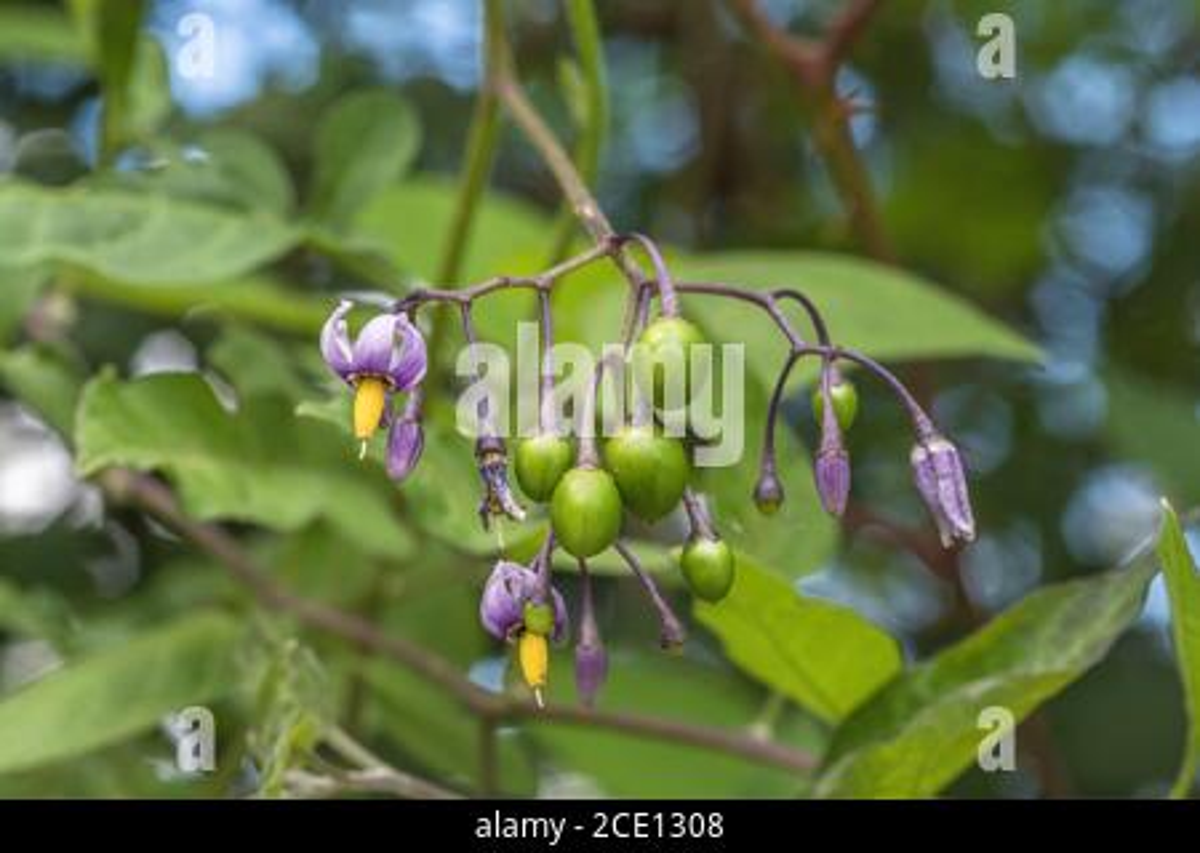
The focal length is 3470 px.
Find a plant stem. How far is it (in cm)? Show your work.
Position in the image: (414, 651)
Edge pixels: (100, 481), (809, 769)
Apparent span = √((809 − 100)² + (769 − 481)²) = 765 px
True span ≈ 8.4 cm
Distance = focal length × true span / apparent span = 3470 × 8.4 / 765 = 38.1 cm
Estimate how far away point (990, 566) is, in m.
0.521
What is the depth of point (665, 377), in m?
0.283
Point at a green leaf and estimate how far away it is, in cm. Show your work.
Position in the image: (849, 307)
Edge pixels: (676, 275), (1036, 347)
Apparent span = √((1036 − 676)² + (347 − 275)²) = 367 px
True span ≈ 4.1 cm
Distance = focal length × true span / apparent span = 3470 × 4.1 / 367 = 38.8 cm
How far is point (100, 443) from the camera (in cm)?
33.6
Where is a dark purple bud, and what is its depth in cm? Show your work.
Position in the image: (833, 451)
Edge pixels: (828, 363), (838, 515)
Apparent span = √((838 − 828)² + (515 − 363)²) = 152 px
True span ≈ 1.3 cm
Distance = focal length × true span / apparent span = 3470 × 1.3 / 152 = 29.7 cm
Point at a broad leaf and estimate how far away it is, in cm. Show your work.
Position in the image: (977, 683)
Edge pixels: (820, 793), (1153, 569)
Apparent span = √((1153 − 820)² + (793 − 569)²) = 401 px
True span ≈ 3.7 cm
Distance = focal length × true span / apparent span = 3470 × 3.7 / 401 = 32.0 cm
